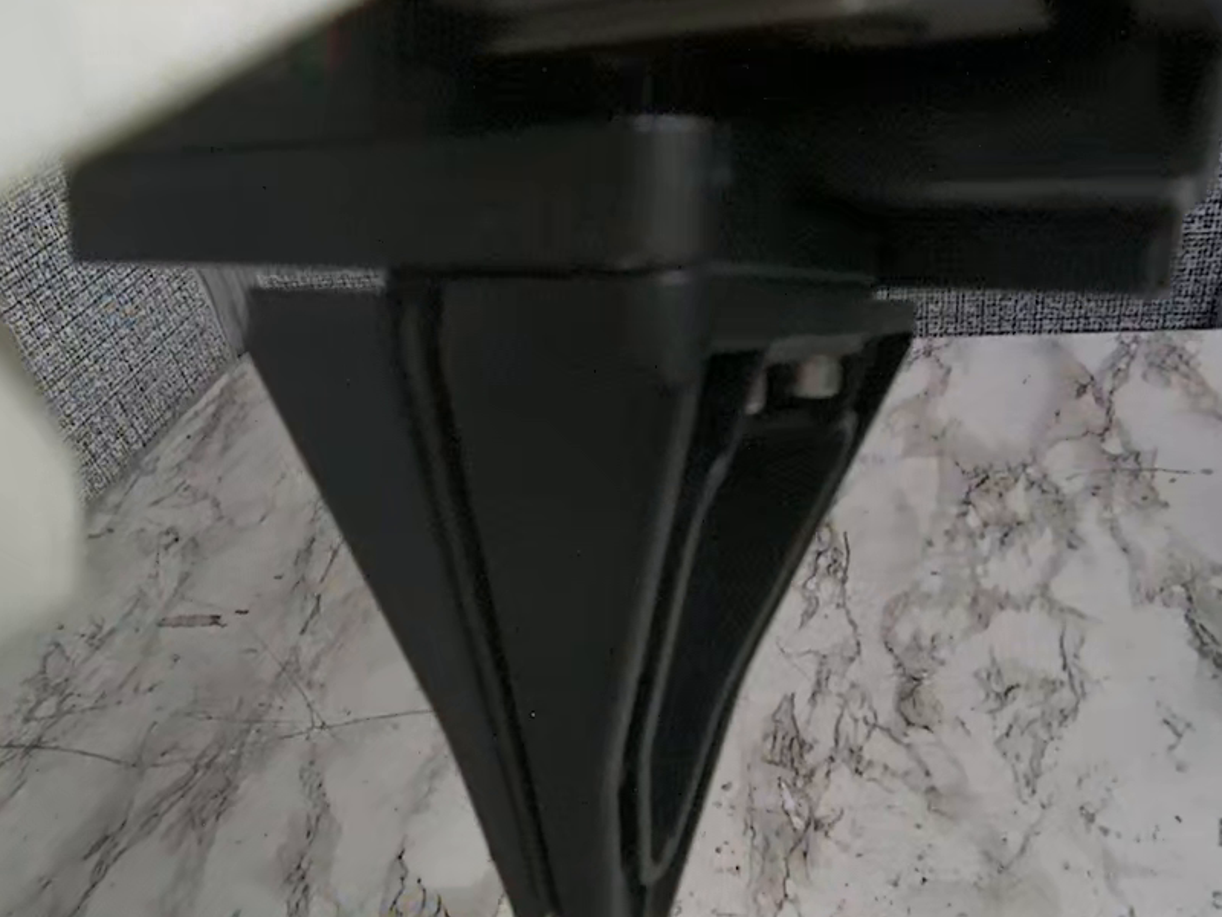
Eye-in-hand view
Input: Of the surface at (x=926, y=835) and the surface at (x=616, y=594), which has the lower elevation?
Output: The surface at (x=926, y=835).
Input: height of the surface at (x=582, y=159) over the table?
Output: Approx. 321 mm.
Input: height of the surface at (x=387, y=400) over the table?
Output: Approx. 303 mm.
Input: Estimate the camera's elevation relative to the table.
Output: Approx. 344 mm.
